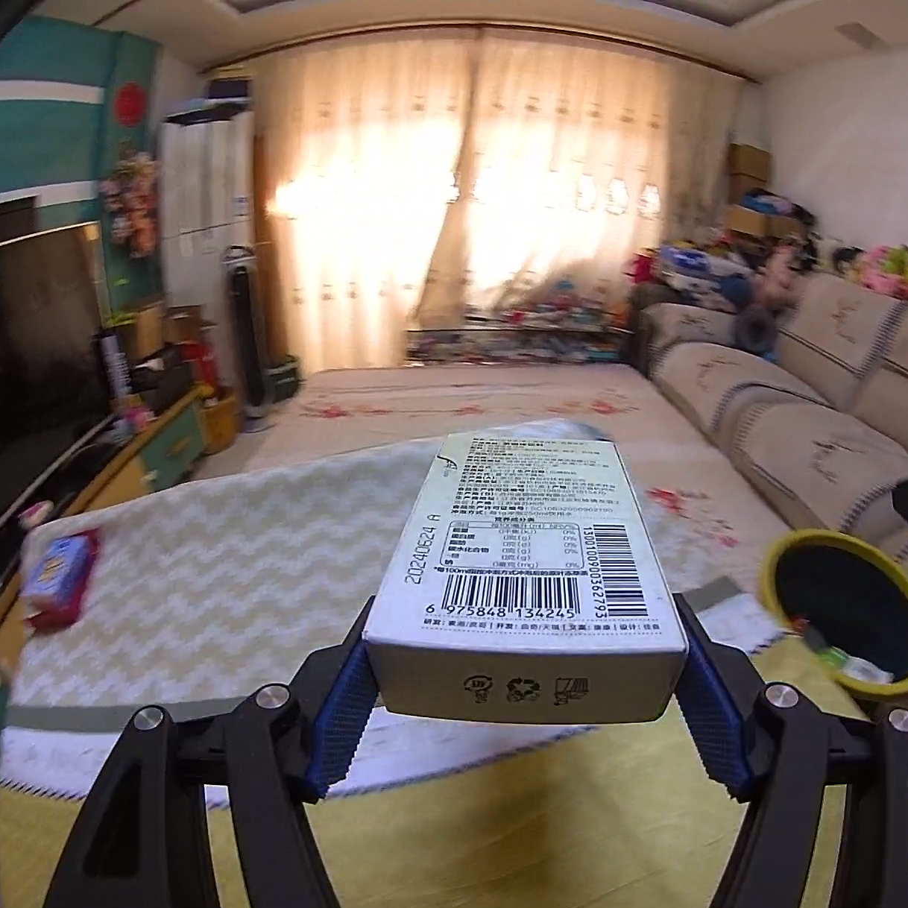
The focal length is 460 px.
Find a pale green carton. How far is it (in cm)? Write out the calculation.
Pixel: (525, 552)
Endpoints: (386, 572), (667, 588)
Size in pixels = √((667 - 386)² + (588 - 572)²) = 281 px
True size ≈ 6.9 cm
Depth = focal length × true size / size in pixels = 460 × 6.9 / 281 = 11.3 cm
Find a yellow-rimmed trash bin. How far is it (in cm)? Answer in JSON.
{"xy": [849, 604], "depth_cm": 44.9}
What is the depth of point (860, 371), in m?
1.456
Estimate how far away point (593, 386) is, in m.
2.207
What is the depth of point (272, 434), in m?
1.719
